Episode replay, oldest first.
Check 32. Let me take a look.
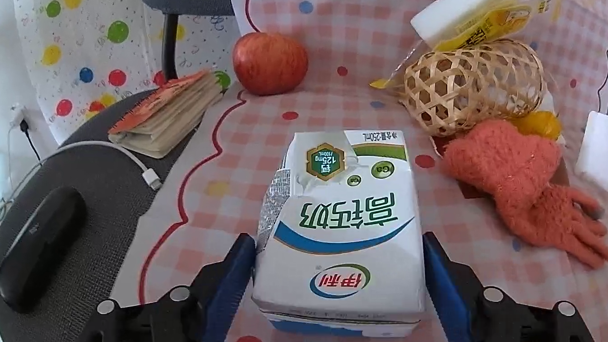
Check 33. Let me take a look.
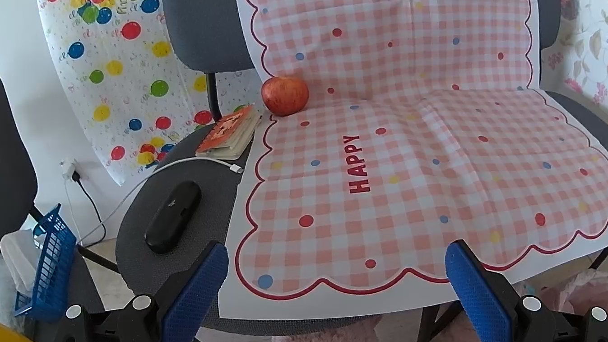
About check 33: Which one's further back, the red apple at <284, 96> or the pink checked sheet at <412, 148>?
The red apple
